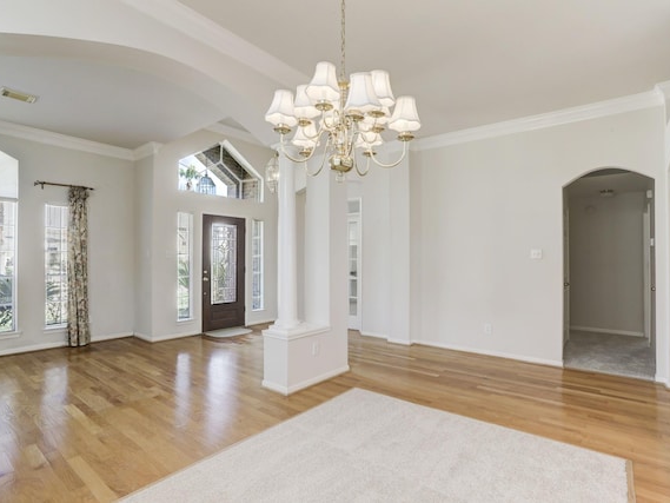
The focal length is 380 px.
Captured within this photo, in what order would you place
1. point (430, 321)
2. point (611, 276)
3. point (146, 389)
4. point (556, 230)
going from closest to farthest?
1. point (146, 389)
2. point (556, 230)
3. point (430, 321)
4. point (611, 276)

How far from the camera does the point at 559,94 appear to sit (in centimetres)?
424

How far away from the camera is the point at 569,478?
238 cm

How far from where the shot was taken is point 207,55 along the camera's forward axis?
123 inches

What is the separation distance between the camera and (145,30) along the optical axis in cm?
270

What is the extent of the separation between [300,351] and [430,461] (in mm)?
1694

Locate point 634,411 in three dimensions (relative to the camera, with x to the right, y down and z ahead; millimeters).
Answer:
(2611, 1399, 3421)

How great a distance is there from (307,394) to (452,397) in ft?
4.59

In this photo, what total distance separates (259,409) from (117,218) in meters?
4.63

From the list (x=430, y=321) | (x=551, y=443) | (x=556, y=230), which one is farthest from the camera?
(x=430, y=321)

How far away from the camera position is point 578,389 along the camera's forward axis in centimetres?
398

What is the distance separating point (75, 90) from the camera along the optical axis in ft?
13.6

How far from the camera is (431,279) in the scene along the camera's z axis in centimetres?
578

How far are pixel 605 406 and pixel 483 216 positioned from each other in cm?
265

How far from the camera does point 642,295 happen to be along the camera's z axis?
6.77 m

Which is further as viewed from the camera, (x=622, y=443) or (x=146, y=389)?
(x=146, y=389)

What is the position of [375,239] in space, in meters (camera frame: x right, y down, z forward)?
(0.66, -0.20, 6.37)

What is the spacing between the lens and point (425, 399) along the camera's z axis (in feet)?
12.0

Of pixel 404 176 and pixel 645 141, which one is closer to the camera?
pixel 645 141

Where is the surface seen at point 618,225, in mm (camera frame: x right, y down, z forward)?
(5091, -467, 7021)

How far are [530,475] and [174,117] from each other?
17.3 ft

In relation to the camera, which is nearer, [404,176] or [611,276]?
[404,176]

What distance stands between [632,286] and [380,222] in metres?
4.67
